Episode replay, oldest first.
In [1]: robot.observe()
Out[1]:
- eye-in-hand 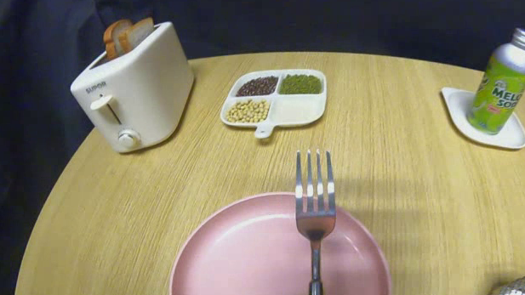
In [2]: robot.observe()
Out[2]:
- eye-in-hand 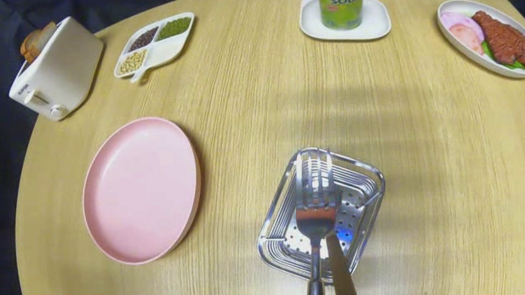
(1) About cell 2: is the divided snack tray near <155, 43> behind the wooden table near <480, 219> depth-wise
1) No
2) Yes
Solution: 2
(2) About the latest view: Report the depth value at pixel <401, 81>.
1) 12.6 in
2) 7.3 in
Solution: 1
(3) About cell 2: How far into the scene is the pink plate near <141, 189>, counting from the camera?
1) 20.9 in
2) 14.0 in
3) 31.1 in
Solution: 2
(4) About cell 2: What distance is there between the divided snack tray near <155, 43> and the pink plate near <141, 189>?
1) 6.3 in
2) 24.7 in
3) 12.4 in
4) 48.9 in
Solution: 3
